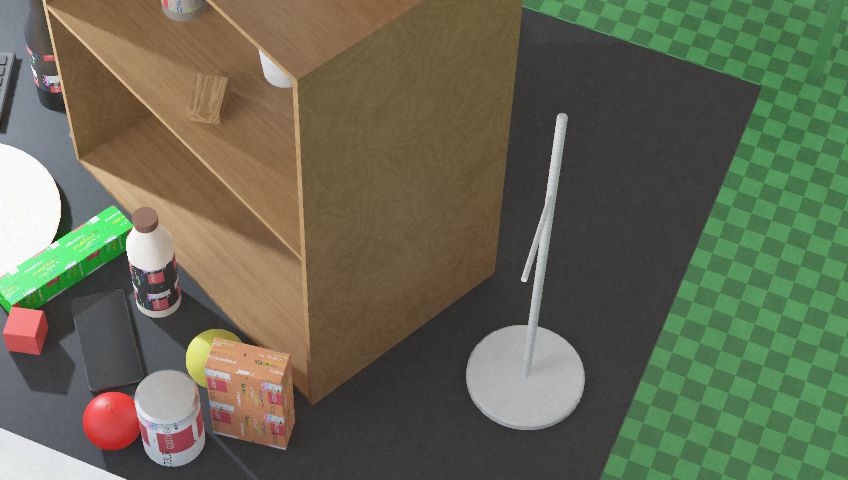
How far back from the lens is the block at pixel (208, 99)? A rough figure will do. Don't use digits. Answer: Two hundred three centimetres.
Tell me the distance between the camera and the box at pixel (65, 261). A rough figure will do. Don't use digits. Answer: Two hundred twenty-five centimetres.
What depth would a depth sensor at the camera report for pixel (136, 239)? A rough figure will do. Don't use digits. Answer: Two hundred fourteen centimetres.
What's the distance from my viewpoint to the cube at pixel (25, 330)? A rough figure will do. Don't use digits. Answer: Two hundred nineteen centimetres.
Need depth of the can at pixel (170, 417) from the camera. A rough figure will do. Don't use digits. Answer: Two hundred four centimetres.
